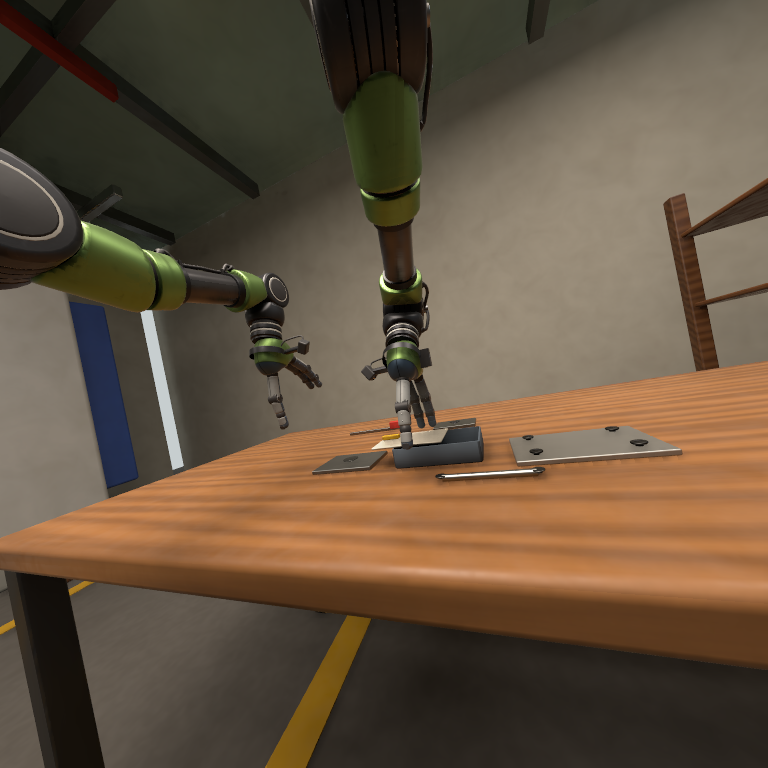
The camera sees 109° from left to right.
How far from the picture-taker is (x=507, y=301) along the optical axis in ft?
11.35

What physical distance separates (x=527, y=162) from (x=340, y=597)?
4.52m

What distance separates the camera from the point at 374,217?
13.92 inches

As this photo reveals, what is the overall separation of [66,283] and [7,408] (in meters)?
3.56

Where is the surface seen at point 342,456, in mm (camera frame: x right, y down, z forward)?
(-95, 165, 622)

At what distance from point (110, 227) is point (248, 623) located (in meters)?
6.52

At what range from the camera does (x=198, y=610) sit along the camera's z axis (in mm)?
1470

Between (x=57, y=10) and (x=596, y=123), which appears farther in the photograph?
(x=596, y=123)

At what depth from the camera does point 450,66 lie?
10.684ft

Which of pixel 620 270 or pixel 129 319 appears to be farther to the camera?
pixel 129 319

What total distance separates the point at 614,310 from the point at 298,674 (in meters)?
4.07

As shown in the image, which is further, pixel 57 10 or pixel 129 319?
pixel 129 319

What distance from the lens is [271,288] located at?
0.54m

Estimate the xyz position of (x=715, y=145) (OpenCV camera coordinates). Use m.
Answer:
(3.302, -2.376, 2.718)

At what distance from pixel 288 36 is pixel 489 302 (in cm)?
342.0

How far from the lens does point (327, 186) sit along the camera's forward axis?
13.770 ft

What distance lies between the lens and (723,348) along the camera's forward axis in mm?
2805

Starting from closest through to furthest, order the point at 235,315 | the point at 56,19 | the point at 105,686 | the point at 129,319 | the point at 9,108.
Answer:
the point at 105,686
the point at 56,19
the point at 9,108
the point at 235,315
the point at 129,319

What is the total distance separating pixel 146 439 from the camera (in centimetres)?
524.2

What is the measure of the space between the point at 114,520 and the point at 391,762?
0.95 m

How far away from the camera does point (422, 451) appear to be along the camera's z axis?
0.46 meters

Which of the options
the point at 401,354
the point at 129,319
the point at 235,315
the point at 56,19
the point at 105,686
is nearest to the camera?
the point at 401,354

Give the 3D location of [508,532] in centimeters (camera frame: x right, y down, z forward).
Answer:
(11.2, 13.3, 24.5)
